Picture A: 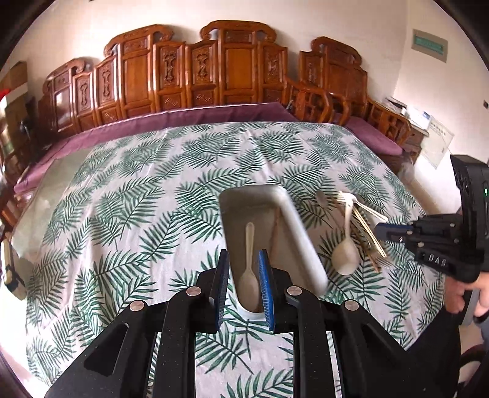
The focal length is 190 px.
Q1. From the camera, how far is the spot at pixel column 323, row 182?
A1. roughly 44.0 centimeters

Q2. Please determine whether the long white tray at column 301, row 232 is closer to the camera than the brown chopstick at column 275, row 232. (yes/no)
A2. yes

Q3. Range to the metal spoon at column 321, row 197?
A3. roughly 38.4 centimeters

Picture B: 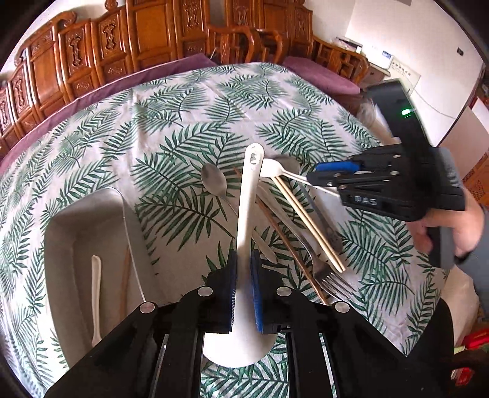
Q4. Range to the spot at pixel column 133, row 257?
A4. roughly 13.0 centimeters

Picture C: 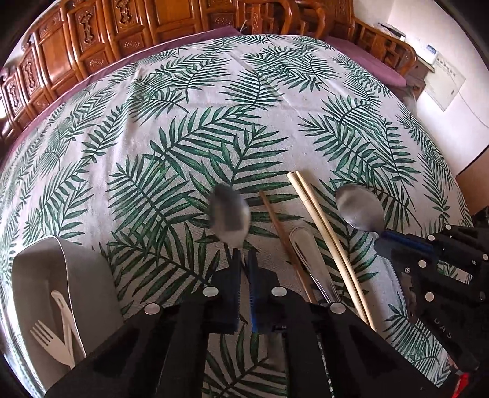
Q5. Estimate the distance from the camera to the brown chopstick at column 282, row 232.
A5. roughly 13.8 centimeters

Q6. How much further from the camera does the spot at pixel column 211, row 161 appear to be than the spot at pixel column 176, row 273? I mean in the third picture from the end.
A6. roughly 20.1 centimeters

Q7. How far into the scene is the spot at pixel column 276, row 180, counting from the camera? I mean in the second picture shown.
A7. roughly 24.1 centimeters

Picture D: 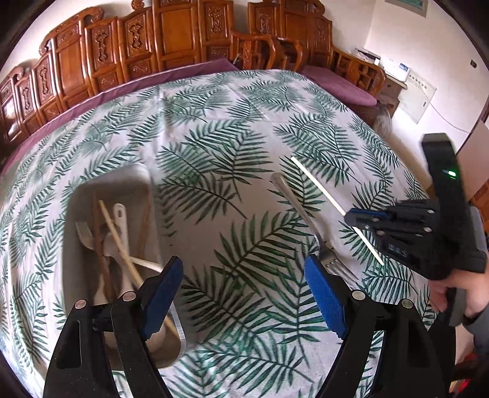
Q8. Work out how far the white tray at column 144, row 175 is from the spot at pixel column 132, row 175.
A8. roughly 1.6 centimeters

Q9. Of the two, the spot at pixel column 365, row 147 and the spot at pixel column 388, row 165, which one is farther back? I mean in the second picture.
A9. the spot at pixel column 365, row 147

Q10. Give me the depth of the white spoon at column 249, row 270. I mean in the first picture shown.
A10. roughly 26.6 centimeters

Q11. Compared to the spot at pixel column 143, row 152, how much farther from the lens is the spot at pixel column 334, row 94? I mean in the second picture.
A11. roughly 53.1 centimeters

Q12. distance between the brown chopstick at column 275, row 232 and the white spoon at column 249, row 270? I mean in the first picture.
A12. roughly 9.1 centimeters

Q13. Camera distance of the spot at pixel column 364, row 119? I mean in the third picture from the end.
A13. roughly 128.3 centimeters

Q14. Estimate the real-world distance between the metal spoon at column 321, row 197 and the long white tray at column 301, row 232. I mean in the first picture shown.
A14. roughly 14.1 centimeters

